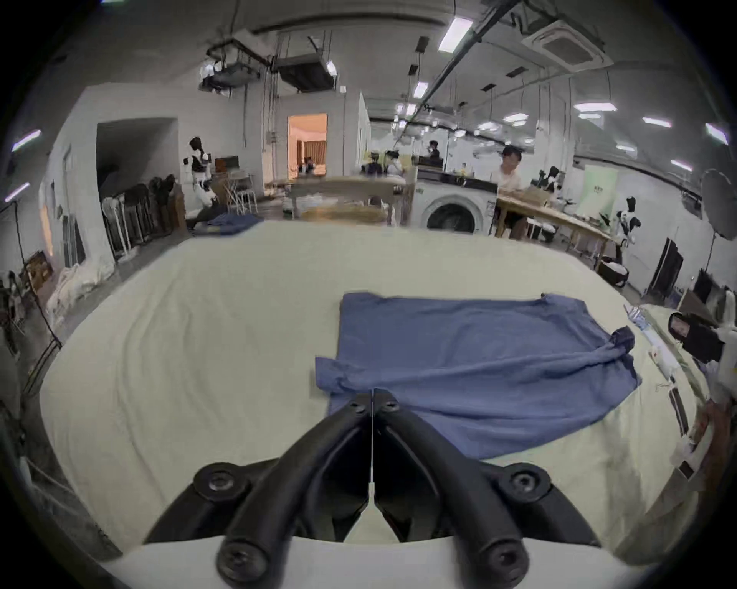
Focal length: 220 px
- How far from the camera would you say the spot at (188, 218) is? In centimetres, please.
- Approximately 252.3 centimetres.
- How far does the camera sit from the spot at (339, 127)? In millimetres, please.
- Approximately 4702 millimetres.
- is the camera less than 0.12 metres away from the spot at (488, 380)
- No.
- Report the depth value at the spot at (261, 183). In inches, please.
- Approximately 189.4 inches.
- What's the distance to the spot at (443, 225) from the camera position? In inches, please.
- Approximately 55.0 inches.
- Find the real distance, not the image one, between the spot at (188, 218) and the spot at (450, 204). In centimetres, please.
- Approximately 363.3 centimetres.
